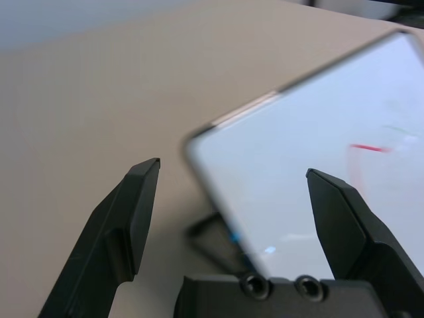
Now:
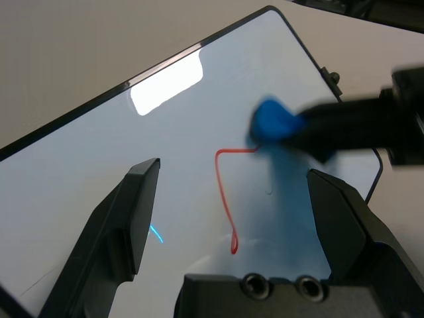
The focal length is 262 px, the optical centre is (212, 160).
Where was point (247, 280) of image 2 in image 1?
on the gripper
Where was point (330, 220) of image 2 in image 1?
on the gripper
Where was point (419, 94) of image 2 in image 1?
out of view
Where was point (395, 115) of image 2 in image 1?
out of view
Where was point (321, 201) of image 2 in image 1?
on the gripper
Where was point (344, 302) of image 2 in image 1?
on the gripper
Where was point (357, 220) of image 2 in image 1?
on the gripper
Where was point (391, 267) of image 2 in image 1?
on the gripper
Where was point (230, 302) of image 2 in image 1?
on the gripper
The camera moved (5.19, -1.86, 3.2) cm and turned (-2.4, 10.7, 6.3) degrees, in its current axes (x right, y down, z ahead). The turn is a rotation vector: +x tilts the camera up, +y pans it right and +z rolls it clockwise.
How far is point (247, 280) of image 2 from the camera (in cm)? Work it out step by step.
Same point in image 1: it moves with the camera, so can't triangulate
Depth ~ 5.9 cm
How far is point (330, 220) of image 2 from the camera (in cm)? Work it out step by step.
Same point in image 1: it moves with the camera, so can't triangulate
Depth ~ 10.0 cm
